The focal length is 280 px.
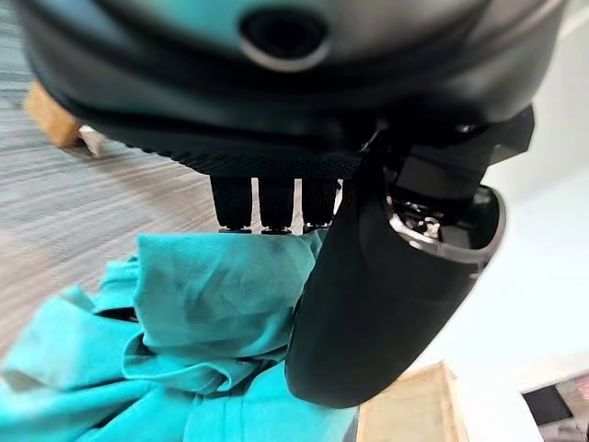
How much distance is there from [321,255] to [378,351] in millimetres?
29

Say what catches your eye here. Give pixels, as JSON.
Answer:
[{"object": "teal cloth", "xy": [213, 314]}]

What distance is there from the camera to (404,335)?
0.07 m

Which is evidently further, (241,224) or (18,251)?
(18,251)

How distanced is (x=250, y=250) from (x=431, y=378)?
96.1 cm

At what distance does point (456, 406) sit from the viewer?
74.2cm

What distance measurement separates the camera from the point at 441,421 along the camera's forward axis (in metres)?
0.74

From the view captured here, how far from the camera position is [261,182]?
0.12m

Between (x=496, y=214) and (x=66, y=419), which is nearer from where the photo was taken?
(x=496, y=214)

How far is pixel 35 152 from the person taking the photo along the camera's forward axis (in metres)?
0.74

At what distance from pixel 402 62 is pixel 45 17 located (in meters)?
0.05

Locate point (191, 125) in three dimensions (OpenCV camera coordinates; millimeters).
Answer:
(-23, -21, 55)

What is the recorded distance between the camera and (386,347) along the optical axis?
71mm

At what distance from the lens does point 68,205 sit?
0.70 meters

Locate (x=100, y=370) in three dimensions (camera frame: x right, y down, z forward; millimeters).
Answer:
(-80, 54, 108)

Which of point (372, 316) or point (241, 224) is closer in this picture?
point (372, 316)

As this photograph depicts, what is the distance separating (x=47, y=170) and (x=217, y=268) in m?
0.93

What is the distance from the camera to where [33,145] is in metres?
0.75
